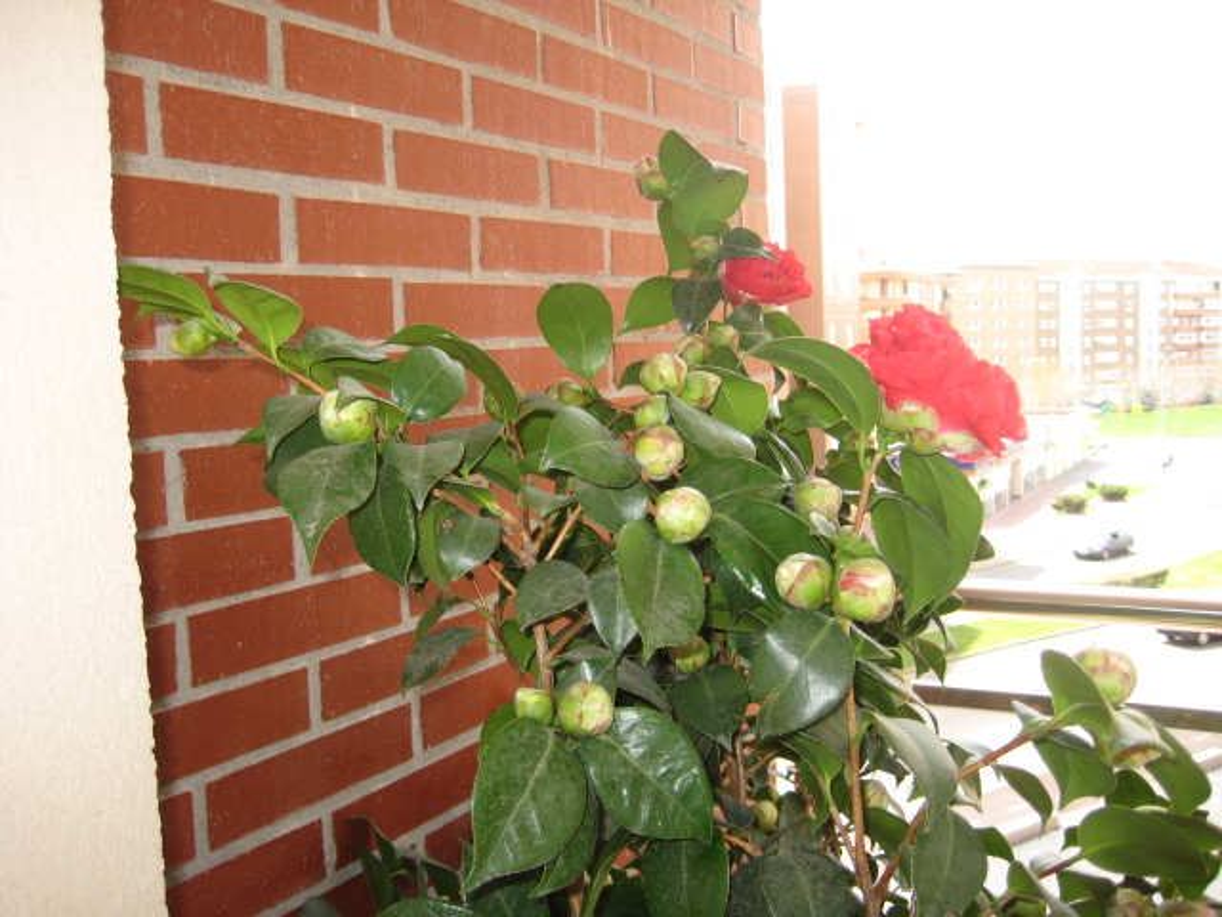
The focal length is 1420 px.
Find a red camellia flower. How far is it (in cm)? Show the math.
Pixel: (942, 381)
Endpoints: (871, 321), (1024, 438)
Size in the image = sqrt((1024 - 871)^2 + (438 - 321)^2) = 193 px
Physical size: about 11.9 cm
Depth = focal length * physical size / size in the image = 1420 * 11.9 / 193 = 87.6 cm
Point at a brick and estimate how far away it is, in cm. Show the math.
Pixel: (268, 136)
Endpoints: (161, 117), (380, 155)
Size in the image = sqrt((380 - 161)^2 + (155 - 117)^2) = 222 px
Physical size: about 18.1 cm
Depth = focal length * physical size / size in the image = 1420 * 18.1 / 222 = 115.8 cm
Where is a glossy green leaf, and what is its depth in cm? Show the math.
Pixel: (524, 801)
Endpoints: (495, 877), (545, 726)
Size in the image = sqrt((545 - 495)^2 + (877 - 726)^2) = 159 px
Physical size: about 8.7 cm
Depth = focal length * physical size / size in the image = 1420 * 8.7 / 159 = 77.7 cm
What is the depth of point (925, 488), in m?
0.89
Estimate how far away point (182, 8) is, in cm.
108.3
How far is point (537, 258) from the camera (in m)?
1.45
